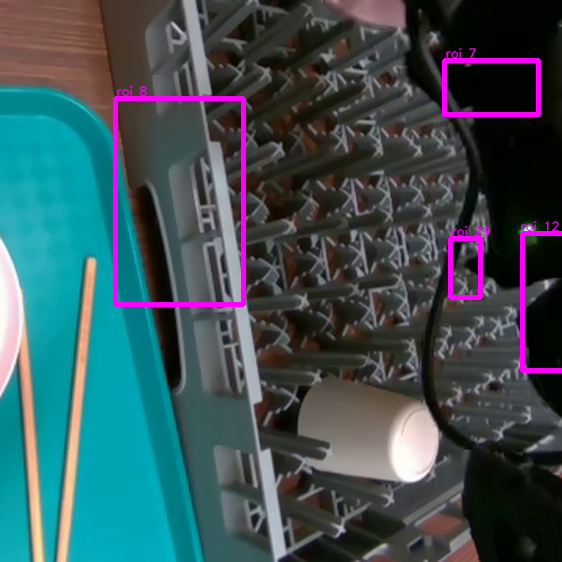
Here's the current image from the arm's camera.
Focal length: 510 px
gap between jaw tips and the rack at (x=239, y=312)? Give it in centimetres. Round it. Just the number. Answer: 21
